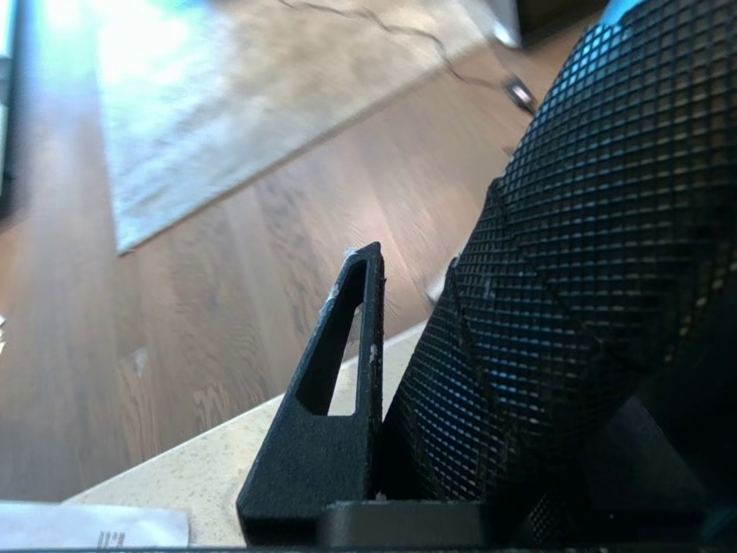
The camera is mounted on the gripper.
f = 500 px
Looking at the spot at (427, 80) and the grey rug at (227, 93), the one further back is the grey rug at (227, 93).
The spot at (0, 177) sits 2.36 m from the camera.
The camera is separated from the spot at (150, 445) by 1.58 m.
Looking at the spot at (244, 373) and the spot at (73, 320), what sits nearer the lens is the spot at (244, 373).
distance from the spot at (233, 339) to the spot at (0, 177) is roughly 1.60 m
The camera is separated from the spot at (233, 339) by 1.63 m.
